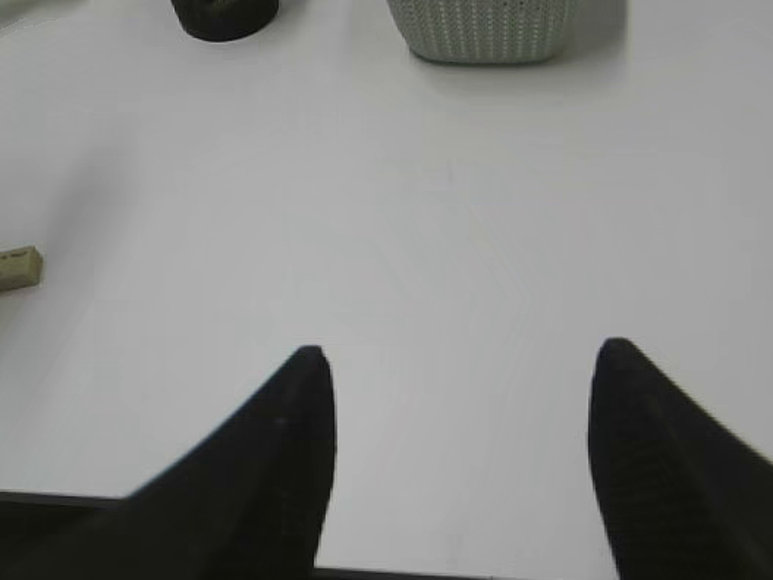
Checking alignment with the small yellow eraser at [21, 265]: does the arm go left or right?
Left.
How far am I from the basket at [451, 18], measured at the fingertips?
15.9in.
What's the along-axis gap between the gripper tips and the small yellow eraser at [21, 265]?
11.2in.
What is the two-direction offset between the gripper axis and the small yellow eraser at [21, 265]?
Left: 9.9in, then down: 4.3in.
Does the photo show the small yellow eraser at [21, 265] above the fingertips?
Yes.
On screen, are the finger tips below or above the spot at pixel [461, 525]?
Above.
